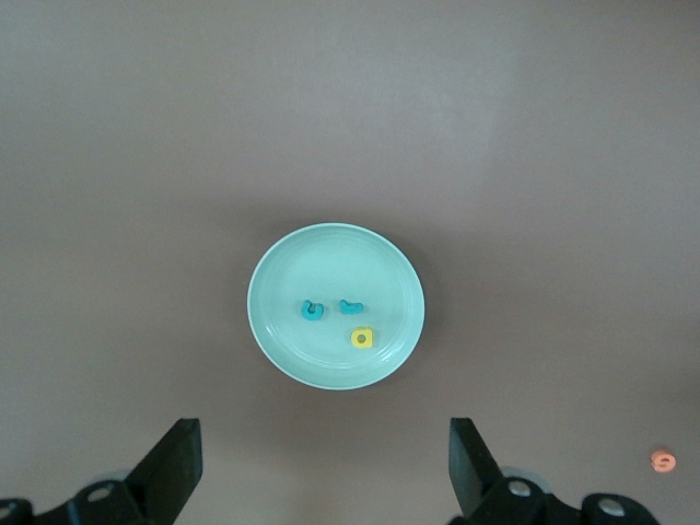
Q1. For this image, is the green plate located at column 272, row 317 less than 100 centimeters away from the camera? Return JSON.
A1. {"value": true}

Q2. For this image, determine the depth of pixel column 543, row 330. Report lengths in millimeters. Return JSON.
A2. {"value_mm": 491}

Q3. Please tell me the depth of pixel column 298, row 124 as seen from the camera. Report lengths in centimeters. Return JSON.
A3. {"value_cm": 44.6}

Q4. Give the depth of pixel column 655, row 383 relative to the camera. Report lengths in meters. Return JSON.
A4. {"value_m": 0.500}

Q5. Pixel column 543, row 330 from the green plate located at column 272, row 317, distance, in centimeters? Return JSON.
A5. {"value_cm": 31.5}

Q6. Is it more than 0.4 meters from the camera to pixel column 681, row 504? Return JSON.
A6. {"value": true}

